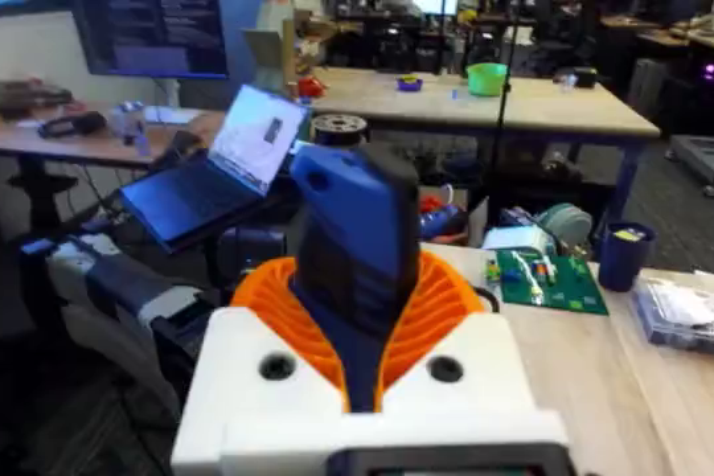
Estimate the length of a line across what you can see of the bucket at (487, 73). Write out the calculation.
Physical size ≈ 16.9 cm
Edges: (468, 79), (504, 79)
Size in pixels = 504 − 468 = 36 px
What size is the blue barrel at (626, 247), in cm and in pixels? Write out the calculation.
Physical size ≈ 11.7 cm
Edges: (614, 289), (634, 222)
Size in pixels = √((634 − 614)² + (289 − 222)²) = 70 px
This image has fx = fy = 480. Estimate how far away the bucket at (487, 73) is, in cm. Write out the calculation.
Distance from the camera = focal length × physical size / size in pixels = 480 × 16.9 / 36 = 225.3 cm
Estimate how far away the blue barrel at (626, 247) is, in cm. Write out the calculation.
Distance from the camera = focal length × physical size / size in pixels = 480 × 11.7 / 70 = 80.2 cm
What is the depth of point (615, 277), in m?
0.799
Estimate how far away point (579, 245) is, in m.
1.131
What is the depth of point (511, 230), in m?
0.998
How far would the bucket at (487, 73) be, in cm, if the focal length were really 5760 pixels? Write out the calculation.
Distance from the camera = focal length × physical size / size in pixels = 5760 × 16.9 / 36 = 2704.0 cm
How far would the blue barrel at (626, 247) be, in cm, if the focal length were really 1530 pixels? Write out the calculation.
Distance from the camera = focal length × physical size / size in pixels = 1530 × 11.7 / 70 = 255.7 cm
